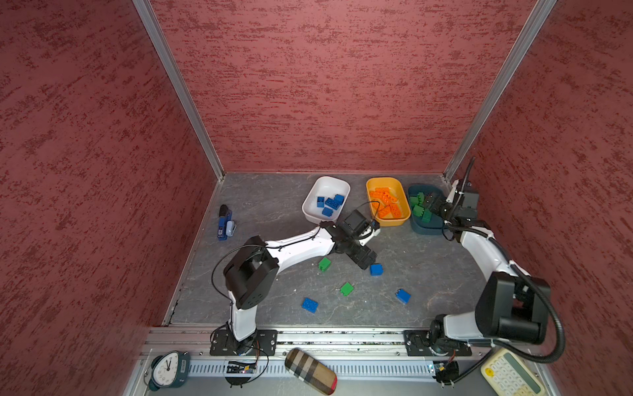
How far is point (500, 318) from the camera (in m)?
0.44
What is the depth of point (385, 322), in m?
0.80
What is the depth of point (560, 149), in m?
0.68
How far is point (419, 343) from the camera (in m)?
0.75
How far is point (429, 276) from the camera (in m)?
0.90
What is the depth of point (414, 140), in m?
1.11
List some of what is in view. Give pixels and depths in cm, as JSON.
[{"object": "blue lego", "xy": [310, 305], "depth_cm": 81.3}, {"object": "green lego lowest", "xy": [347, 288], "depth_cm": 85.9}, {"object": "green lego large", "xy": [324, 263], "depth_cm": 90.4}, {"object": "blue lego", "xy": [403, 295], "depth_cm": 85.6}]
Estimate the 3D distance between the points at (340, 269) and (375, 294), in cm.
15.2
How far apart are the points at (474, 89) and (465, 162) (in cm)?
34.9
